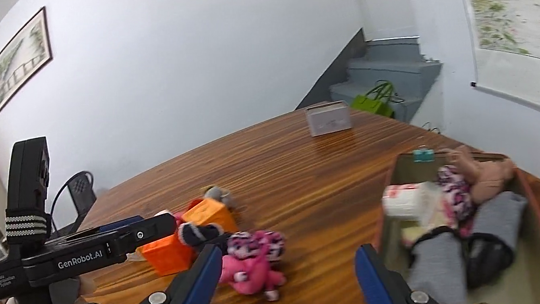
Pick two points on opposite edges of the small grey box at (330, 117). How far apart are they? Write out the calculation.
Real size ≈ 11.3 cm
Endpoints: (307, 123), (350, 113)
Size in pixels = √((350 - 307)² + (123 - 113)²) = 44 px
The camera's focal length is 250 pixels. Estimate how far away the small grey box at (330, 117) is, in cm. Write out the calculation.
Depth = focal length × real size / size in pixels = 250 × 11.3 / 44 = 64.2 cm
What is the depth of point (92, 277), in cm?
34.8
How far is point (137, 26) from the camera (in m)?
1.374
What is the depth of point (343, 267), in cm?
26.1
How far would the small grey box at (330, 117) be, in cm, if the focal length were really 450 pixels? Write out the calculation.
Depth = focal length × real size / size in pixels = 450 × 11.3 / 44 = 115.6 cm
